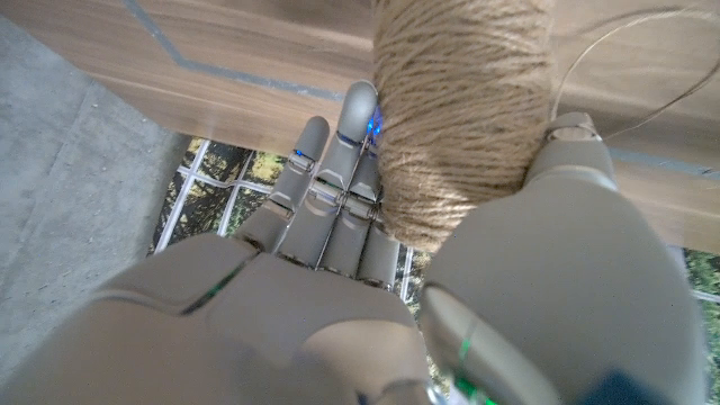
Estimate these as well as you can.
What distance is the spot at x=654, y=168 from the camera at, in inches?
About 11.4in.
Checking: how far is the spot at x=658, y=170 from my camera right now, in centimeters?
Depth: 29.2cm.
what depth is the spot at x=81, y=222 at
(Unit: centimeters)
The depth is 44.5cm.
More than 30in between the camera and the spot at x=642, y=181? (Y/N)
N
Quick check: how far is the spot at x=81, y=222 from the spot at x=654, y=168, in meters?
approx 0.856m
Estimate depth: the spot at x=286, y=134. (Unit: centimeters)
The spot at x=286, y=134 sits about 44.8cm away.
